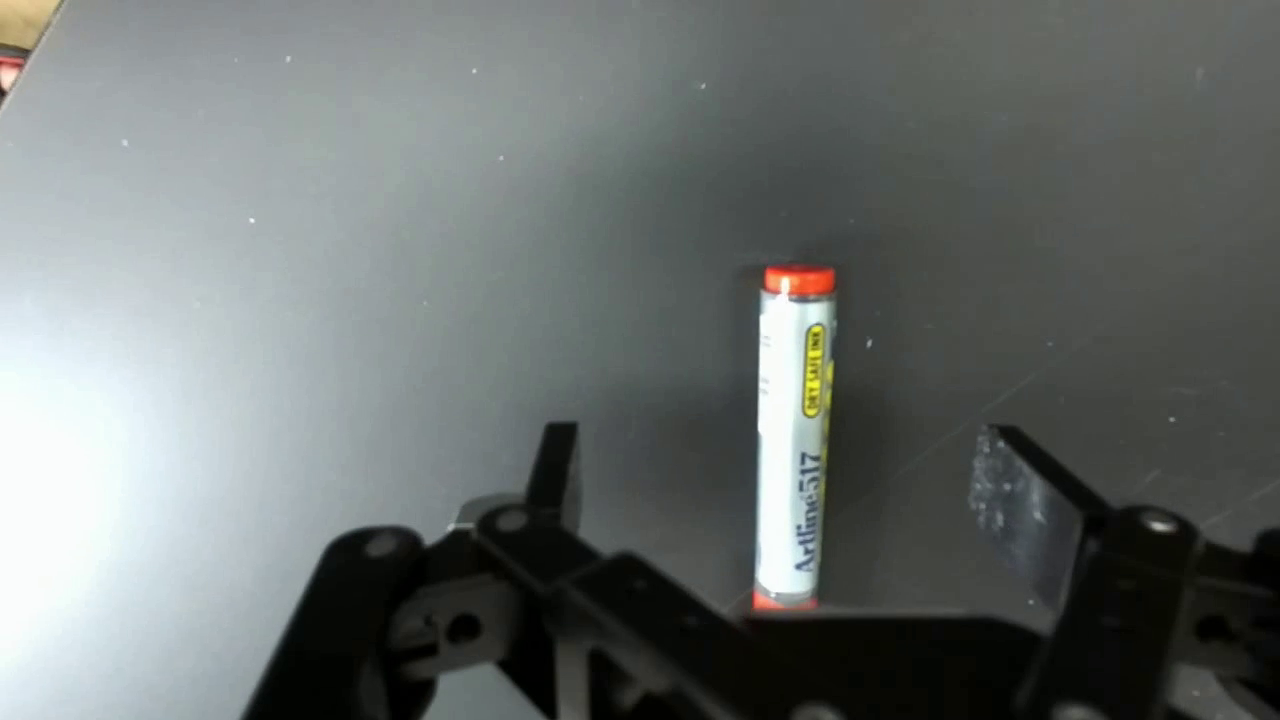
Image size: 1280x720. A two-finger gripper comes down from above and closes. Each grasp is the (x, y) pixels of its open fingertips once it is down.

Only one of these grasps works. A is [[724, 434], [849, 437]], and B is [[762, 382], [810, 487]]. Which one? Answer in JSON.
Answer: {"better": "A", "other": "too_narrow"}

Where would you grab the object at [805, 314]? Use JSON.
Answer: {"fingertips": [[714, 437], [860, 438]]}

